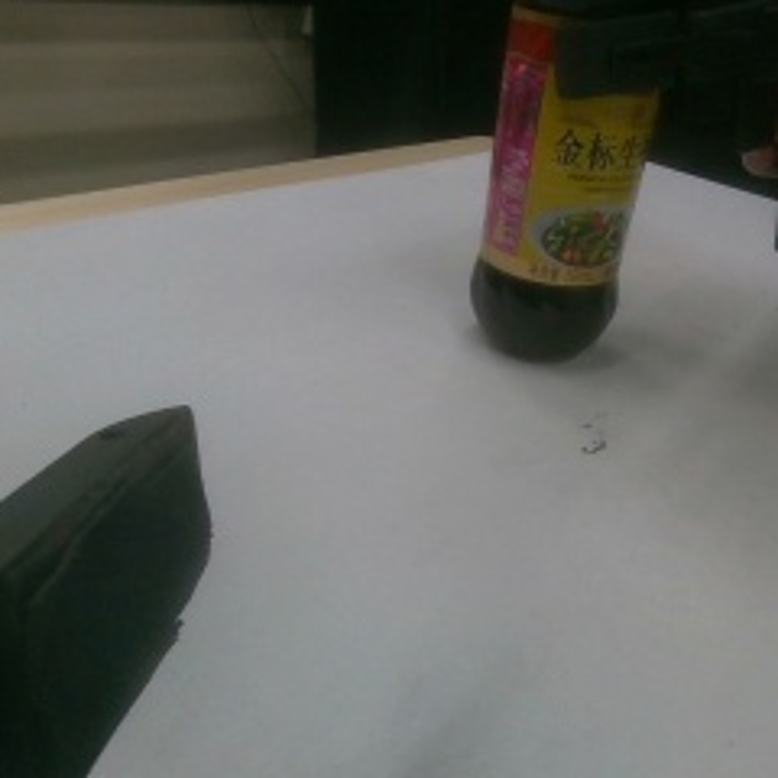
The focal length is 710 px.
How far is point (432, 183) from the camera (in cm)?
52.2
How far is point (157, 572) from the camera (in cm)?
7.6
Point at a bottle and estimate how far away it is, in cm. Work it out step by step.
Pixel: (568, 157)
Opposite edges: (490, 174), (634, 196)
Span in the image = sqrt((634 - 490)**2 + (196 - 174)**2) = 146 px
Real span ~ 5.7 cm
Depth = focal length * real span / span in the image = 710 * 5.7 / 146 = 27.7 cm
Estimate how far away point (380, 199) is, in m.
0.479
